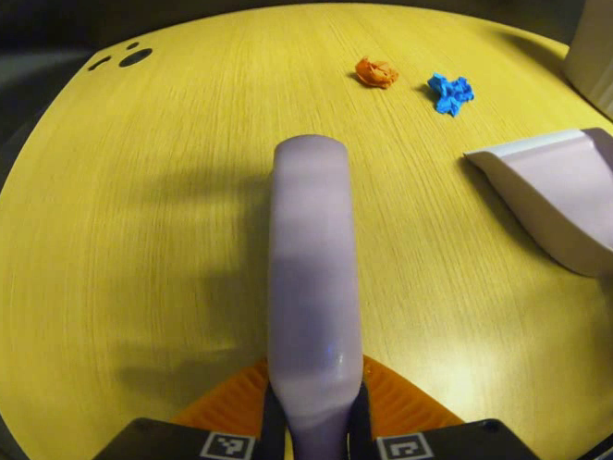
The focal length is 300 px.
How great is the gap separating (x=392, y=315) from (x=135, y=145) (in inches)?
9.87

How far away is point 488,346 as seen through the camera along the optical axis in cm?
14.4

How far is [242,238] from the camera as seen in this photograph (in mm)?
180

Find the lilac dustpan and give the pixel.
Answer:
[578, 198]

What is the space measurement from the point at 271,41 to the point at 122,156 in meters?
0.232

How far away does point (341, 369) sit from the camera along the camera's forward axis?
0.296ft

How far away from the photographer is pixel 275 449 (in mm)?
66

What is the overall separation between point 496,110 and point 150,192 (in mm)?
335

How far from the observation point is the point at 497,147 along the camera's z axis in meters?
0.209

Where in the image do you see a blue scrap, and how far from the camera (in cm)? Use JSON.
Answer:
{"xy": [452, 93], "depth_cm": 22.2}

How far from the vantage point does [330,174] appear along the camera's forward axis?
0.404 feet

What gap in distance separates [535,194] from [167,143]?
280 mm

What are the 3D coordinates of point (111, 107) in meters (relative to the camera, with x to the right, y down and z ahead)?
(-0.217, -0.153, 0.249)

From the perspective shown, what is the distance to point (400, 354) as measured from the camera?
147 millimetres

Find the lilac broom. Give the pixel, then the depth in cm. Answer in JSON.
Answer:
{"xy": [312, 263], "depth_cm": 10.5}

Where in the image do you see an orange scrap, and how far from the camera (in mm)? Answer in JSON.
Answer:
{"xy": [376, 72], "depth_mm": 228}

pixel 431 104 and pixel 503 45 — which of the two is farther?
pixel 503 45

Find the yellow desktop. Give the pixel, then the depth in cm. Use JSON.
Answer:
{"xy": [165, 198], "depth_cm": 19.4}

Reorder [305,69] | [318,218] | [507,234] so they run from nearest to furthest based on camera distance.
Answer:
[318,218] → [507,234] → [305,69]

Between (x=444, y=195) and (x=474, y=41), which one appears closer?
(x=444, y=195)

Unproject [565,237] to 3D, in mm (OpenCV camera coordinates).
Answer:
(170, 5, 139)

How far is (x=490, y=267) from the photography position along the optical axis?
0.168 meters
